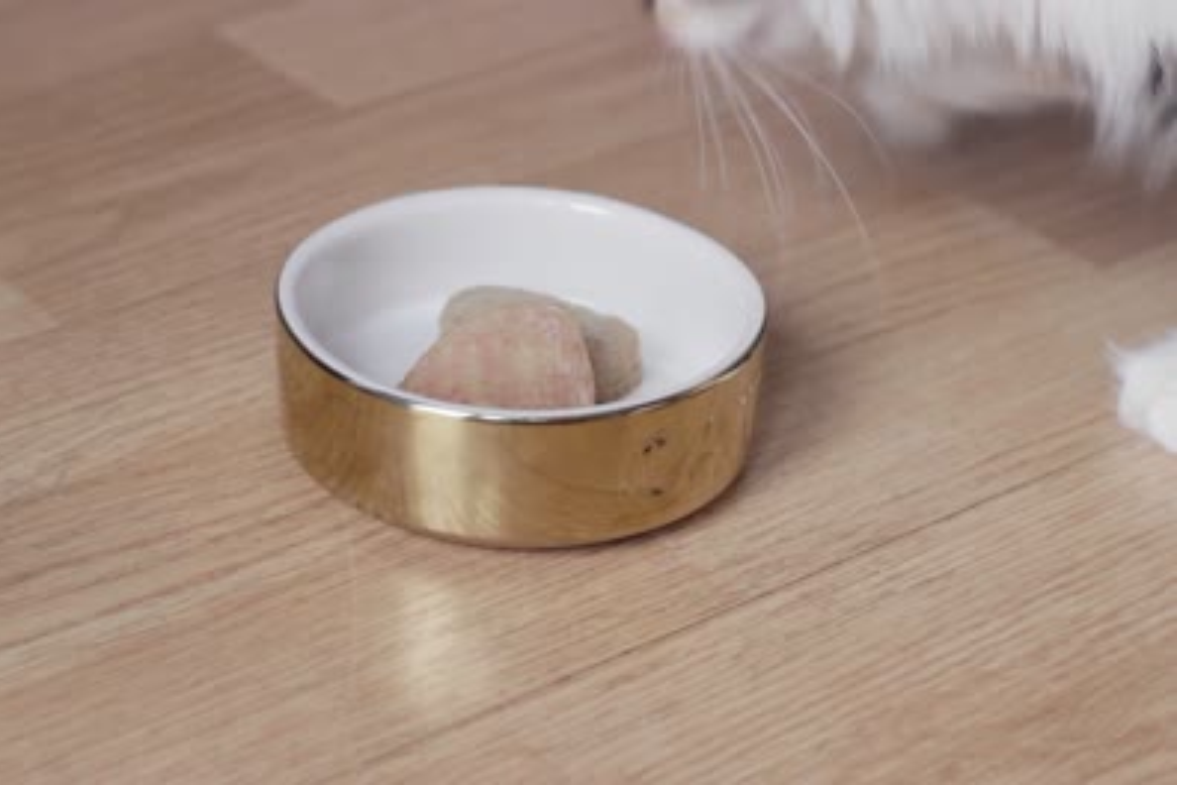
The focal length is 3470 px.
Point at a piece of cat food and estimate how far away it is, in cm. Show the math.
Location: (595, 334)
Endpoints: (459, 292), (640, 367)
Apparent span = sqrt((640 - 459)^2 + (367 - 292)^2) = 196 px
True span ≈ 5.3 cm
Distance from the camera = focal length * true span / apparent span = 3470 * 5.3 / 196 = 93.8 cm
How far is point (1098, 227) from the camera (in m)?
1.078
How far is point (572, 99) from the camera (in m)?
1.156
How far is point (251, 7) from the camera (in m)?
1.223
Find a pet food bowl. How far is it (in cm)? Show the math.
Location: (491, 450)
Endpoints: (283, 349), (759, 385)
Apparent span = sqrt((759 - 283)^2 + (385 - 349)^2) = 477 px
True span ≈ 12.6 cm
Distance from the camera = focal length * true span / apparent span = 3470 * 12.6 / 477 = 91.7 cm
